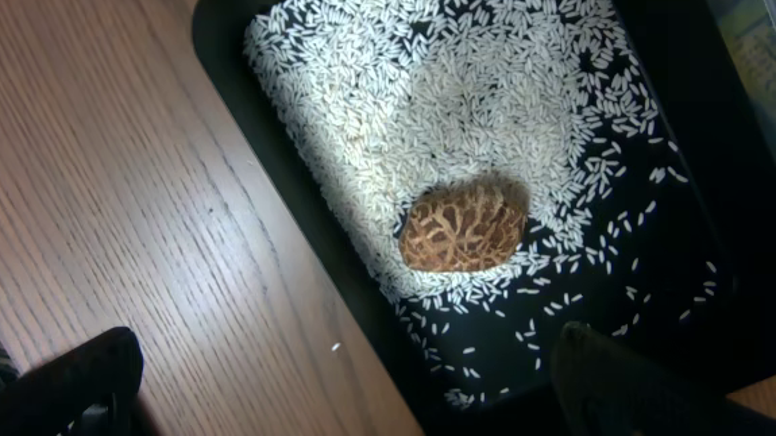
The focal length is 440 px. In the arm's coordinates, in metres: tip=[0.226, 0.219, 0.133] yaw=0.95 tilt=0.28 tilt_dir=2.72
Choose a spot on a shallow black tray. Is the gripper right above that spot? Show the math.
Shallow black tray: pixel (719, 350)
Where the gripper would land: (360, 211)
Offset right in the image ≈ 0.187 m
Offset up in the image ≈ -0.067 m
Image right, in the arm's axes = (cos(yaw), sin(yaw)) = (cos(0.95), sin(0.95)) = (0.582, 0.813)
Image up, in the arm's axes = (-sin(yaw), cos(yaw)) = (-0.813, 0.582)
Move = offset right · image right + offset up · image up = 0.187 · (0.582, 0.813) + (-0.067) · (-0.813, 0.582) = (0.163, 0.113) m
Goal = tip + move = (0.226, 0.219) + (0.163, 0.113) = (0.389, 0.332) m
Distance to move = √(0.163² + 0.113²) = 0.198 m
Lined up (within 0.02 m)? 0.198 ≥ 0.02, so no
